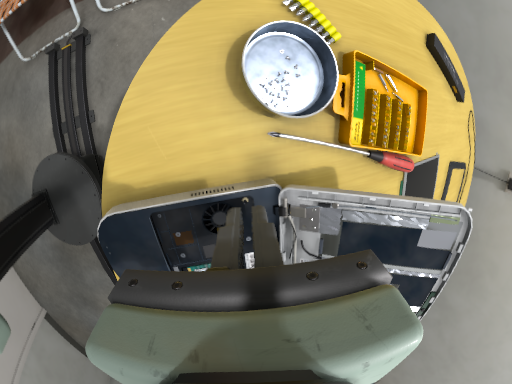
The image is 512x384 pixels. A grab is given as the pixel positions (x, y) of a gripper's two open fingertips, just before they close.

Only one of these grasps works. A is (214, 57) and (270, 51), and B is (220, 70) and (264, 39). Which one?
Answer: A

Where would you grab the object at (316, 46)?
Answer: [[302, 98], [314, 122]]

